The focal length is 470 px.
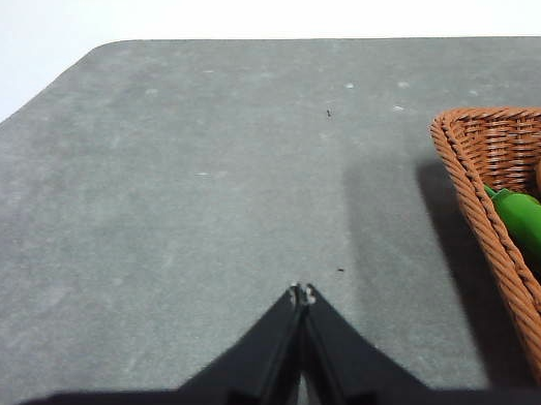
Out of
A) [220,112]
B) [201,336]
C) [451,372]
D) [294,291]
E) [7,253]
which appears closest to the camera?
[294,291]

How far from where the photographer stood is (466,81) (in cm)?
55.5

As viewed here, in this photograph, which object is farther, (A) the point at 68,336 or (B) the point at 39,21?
(B) the point at 39,21

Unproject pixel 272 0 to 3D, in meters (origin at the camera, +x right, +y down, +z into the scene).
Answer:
(0.004, -0.299, 0.699)

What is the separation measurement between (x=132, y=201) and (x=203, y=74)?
11.19 inches

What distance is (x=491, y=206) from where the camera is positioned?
0.801 ft

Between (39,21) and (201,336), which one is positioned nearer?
(201,336)

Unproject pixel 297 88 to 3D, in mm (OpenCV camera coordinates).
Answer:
(32, -136, 556)

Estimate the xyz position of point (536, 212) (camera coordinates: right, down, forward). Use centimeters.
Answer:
(15.8, 0.6, 27.1)

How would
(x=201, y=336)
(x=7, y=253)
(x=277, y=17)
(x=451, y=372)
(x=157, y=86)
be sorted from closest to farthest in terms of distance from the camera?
(x=451, y=372) → (x=201, y=336) → (x=7, y=253) → (x=157, y=86) → (x=277, y=17)

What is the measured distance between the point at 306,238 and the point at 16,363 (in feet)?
0.601

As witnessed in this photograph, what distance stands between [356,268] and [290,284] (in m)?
0.045

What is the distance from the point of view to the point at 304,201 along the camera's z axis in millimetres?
363

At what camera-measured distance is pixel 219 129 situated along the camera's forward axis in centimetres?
47.1

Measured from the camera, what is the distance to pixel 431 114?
1.588 feet

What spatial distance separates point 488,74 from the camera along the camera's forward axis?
1.868 ft

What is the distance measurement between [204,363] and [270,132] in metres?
0.266

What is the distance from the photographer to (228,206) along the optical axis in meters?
0.363

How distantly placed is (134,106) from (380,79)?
28.9 centimetres

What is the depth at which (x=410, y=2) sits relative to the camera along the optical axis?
0.691 metres

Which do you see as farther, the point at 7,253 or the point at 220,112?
the point at 220,112

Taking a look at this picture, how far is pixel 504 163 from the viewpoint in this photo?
0.351 metres

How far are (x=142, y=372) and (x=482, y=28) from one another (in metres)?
0.700
